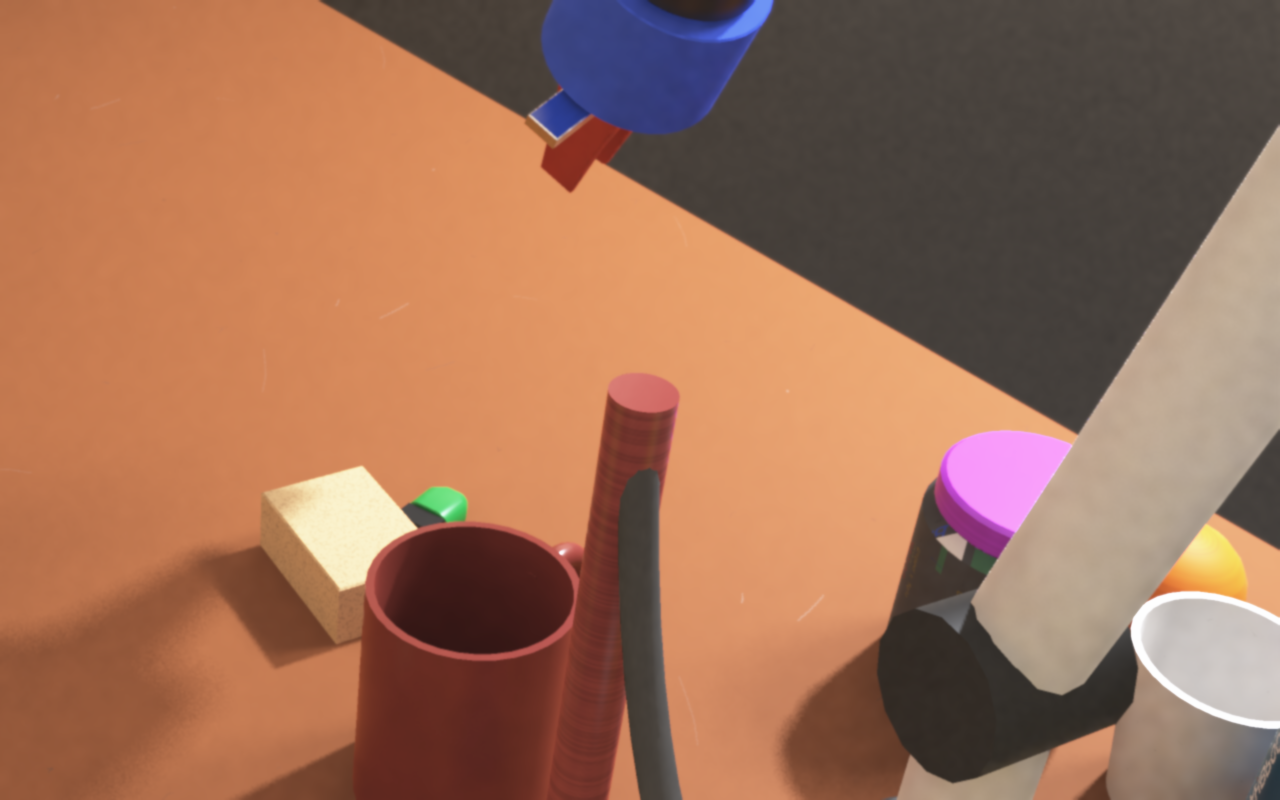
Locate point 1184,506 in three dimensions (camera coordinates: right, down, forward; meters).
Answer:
(0.145, 0.028, 0.455)

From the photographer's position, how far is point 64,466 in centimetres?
76.8

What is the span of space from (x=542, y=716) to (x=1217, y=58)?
3962 mm

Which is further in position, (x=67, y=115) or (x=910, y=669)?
(x=67, y=115)

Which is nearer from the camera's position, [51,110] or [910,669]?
[910,669]

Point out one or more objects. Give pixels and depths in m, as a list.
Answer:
- box [330, 542]: 0.702 m

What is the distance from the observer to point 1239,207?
41.1 centimetres

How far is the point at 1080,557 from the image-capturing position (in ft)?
1.566

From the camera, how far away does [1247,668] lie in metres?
0.678

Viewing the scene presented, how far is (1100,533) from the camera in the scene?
469mm

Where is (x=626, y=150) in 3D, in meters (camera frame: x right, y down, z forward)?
(-0.026, -0.472, 3.234)

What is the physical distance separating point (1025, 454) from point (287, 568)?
12.21 inches

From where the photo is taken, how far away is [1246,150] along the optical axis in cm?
367.1

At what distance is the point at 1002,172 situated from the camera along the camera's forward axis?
3.391 m

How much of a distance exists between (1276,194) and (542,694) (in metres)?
0.298

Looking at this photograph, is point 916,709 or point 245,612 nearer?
point 916,709

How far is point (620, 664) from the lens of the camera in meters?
0.460

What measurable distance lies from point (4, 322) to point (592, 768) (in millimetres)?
510
